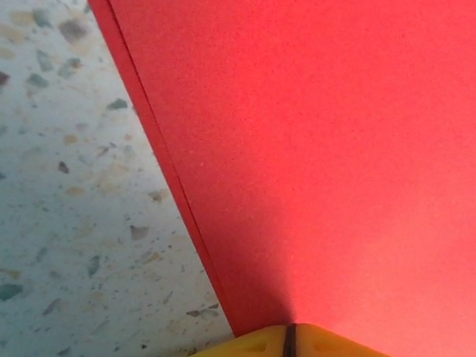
**How far must the end effector travel sideways and vertically to aim directly at the red sheet at [325, 109]? Roughly is fine.**
8 mm right, 53 mm up.

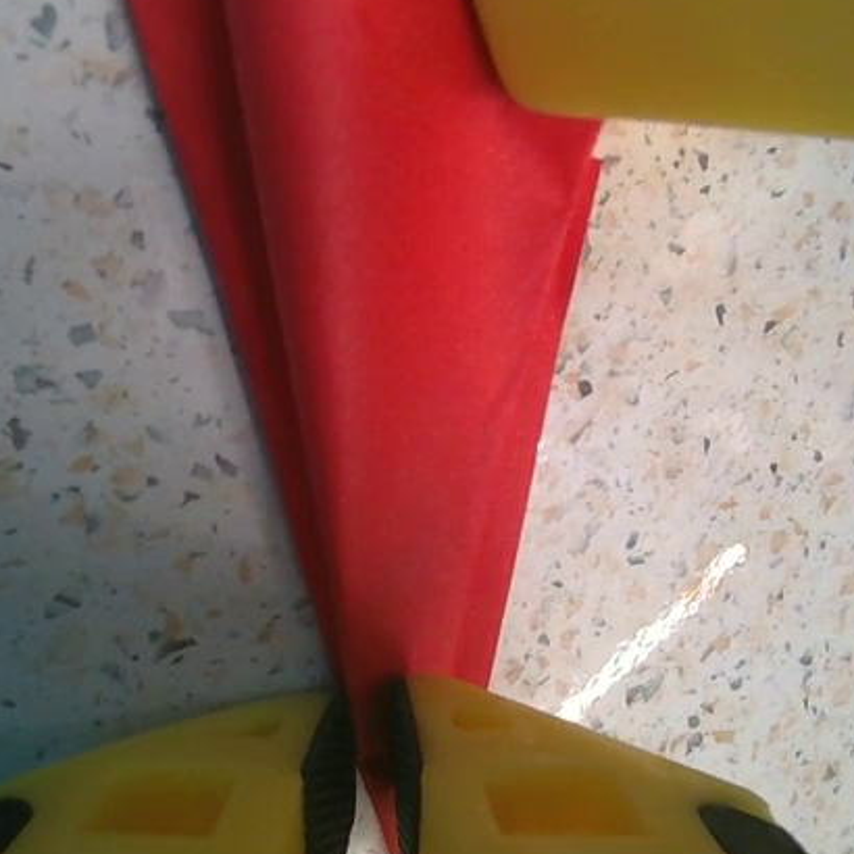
**How far must the end effector travel sideways and vertically to aim directly at the red paper at [394, 215]? Roughly is fine.**
3 mm right, 55 mm up.

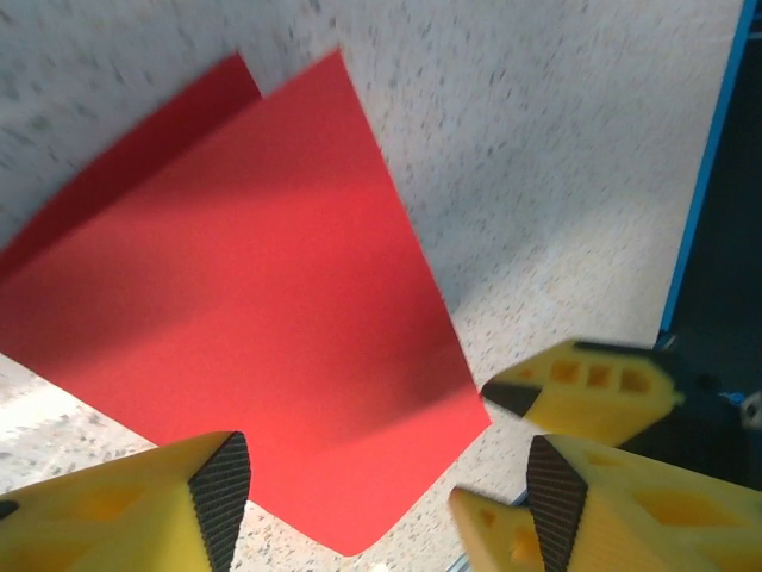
**How far must the end effector travel sideways and vertically to aim directly at the red paper at [226, 89]? Roughly is fine.**
46 mm left, 63 mm up.

